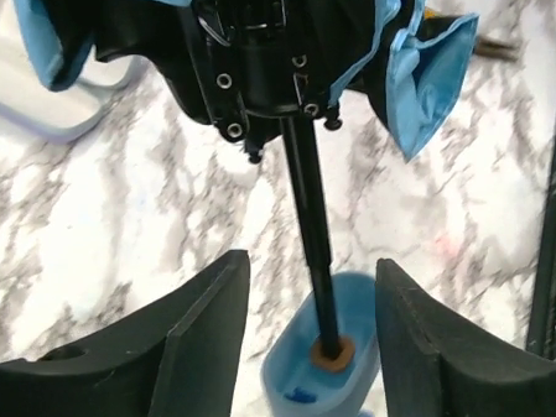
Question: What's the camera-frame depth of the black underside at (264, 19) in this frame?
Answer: 80 mm

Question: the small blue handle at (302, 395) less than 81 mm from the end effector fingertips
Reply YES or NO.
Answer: YES

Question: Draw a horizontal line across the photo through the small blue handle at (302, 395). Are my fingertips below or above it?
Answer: above

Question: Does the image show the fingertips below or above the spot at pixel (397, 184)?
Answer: below

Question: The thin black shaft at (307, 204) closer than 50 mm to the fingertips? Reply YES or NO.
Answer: YES

